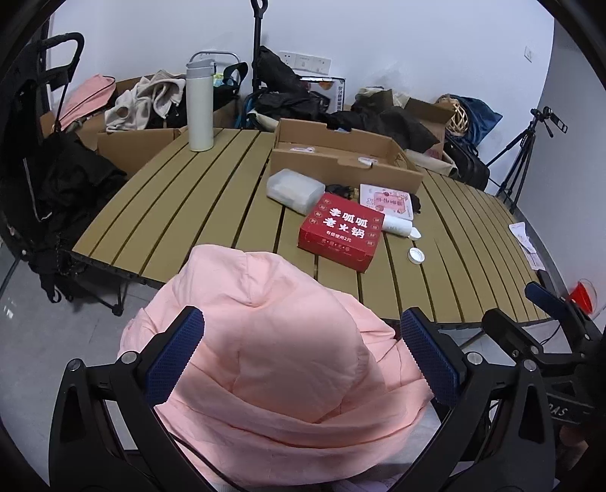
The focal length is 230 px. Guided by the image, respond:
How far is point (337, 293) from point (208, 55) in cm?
124.5

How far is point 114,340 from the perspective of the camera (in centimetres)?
54.0

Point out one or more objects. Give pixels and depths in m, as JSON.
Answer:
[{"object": "red carton", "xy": [341, 236], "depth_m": 0.307}, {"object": "small round white cap", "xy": [416, 256], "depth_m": 0.347}, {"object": "pink printed tin", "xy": [386, 200], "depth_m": 0.408}, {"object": "tall cylindrical white bottle", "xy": [199, 106], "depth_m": 0.416}, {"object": "desk", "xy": [212, 196], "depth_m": 0.383}, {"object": "frosted plastic container", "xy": [295, 189], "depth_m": 0.370}]

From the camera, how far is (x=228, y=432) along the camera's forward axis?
0.12m

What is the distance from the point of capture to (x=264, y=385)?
0.470ft

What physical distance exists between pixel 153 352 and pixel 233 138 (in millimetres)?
608

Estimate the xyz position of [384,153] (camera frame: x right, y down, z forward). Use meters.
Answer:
(0.232, -0.245, 0.588)

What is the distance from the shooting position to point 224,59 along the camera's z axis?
0.84 meters

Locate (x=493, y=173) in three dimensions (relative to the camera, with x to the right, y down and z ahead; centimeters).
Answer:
(121.4, -42.5, 104.9)

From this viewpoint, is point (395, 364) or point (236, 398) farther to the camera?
point (395, 364)

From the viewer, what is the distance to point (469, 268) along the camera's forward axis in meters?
0.36

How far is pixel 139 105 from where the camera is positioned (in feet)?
1.82

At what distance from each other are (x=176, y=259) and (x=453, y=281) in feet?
1.42

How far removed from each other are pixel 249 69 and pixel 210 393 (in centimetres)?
118.7

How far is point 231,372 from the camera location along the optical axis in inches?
6.01

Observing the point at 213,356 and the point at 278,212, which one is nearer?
the point at 213,356

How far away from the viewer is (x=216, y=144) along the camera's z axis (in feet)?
1.75

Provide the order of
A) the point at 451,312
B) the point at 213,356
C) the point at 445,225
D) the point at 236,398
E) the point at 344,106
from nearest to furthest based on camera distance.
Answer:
the point at 236,398
the point at 213,356
the point at 451,312
the point at 445,225
the point at 344,106
